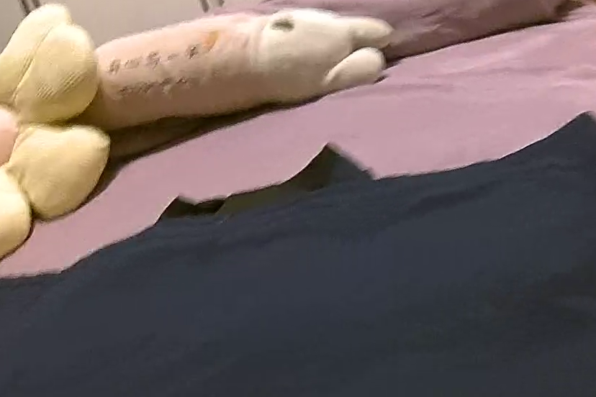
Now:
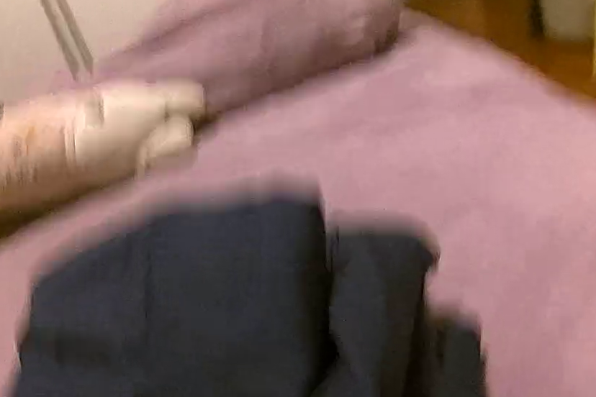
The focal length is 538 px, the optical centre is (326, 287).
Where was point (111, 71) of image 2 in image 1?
[288, 1]
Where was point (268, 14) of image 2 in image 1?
out of view
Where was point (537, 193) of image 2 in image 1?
out of view
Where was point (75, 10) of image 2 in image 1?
out of view
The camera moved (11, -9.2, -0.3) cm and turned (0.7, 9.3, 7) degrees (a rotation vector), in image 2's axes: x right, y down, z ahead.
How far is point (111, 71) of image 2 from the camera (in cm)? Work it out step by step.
Match in image 1: (288, 1)
Lens distortion: too large to triangulate
Estimated depth ≈ 80.4 cm
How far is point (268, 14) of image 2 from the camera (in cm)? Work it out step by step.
Match in image 1: out of view, so can't triangulate
Estimated depth ≈ 73.3 cm
